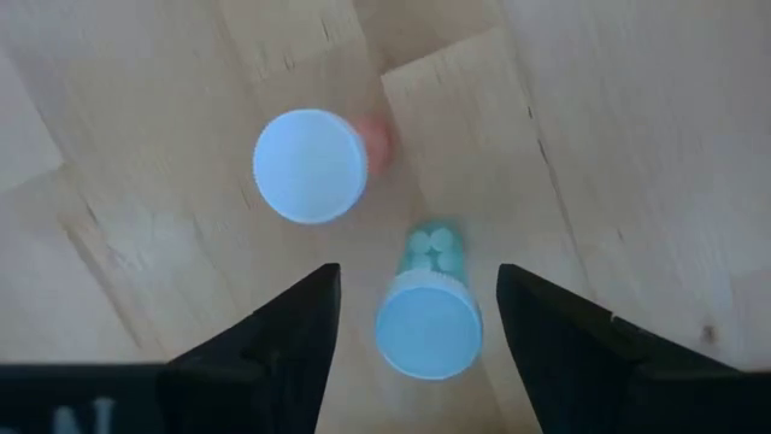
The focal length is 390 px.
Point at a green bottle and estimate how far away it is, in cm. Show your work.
Pixel: (429, 316)
Edges: (376, 316), (469, 292)
Apparent size = √((469 - 376)² + (316 - 292)²) = 96 px
True size ≈ 2.2 cm
Depth = focal length · true size / apparent size = 390 · 2.2 / 96 = 8.9 cm
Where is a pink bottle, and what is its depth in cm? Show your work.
Pixel: (312, 163)
Edges: (317, 223), (325, 111)
Apparent size = √((325 - 317)² + (223 - 111)²) = 112 px
True size ≈ 2.5 cm
Depth = focal length · true size / apparent size = 390 · 2.5 / 112 = 8.7 cm
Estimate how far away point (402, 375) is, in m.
0.167
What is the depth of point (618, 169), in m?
0.134
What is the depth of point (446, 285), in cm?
8.9
